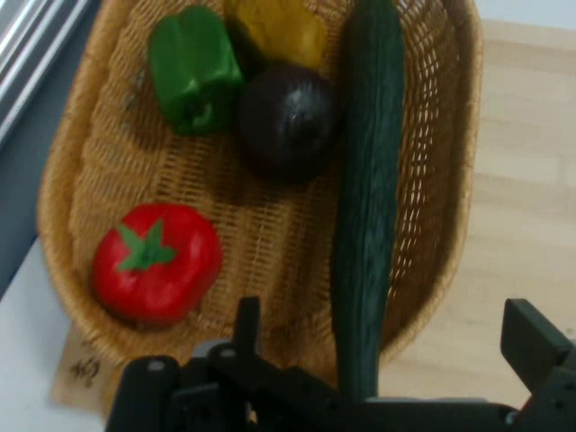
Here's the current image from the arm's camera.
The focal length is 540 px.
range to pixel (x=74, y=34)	459 millimeters
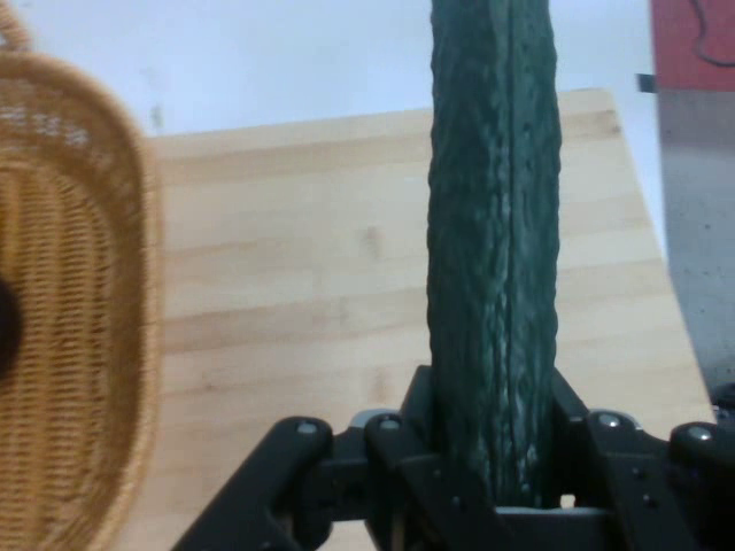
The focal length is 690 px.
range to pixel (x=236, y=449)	409 millimeters
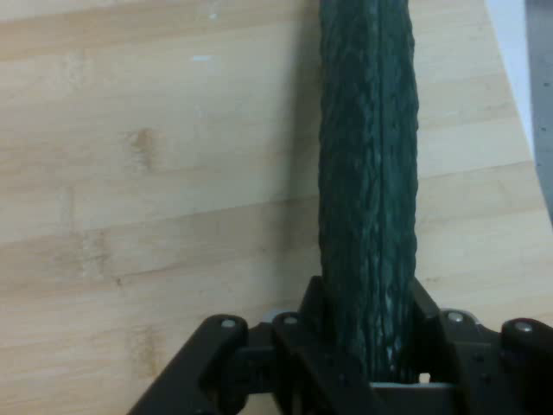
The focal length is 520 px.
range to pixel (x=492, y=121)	265 millimeters
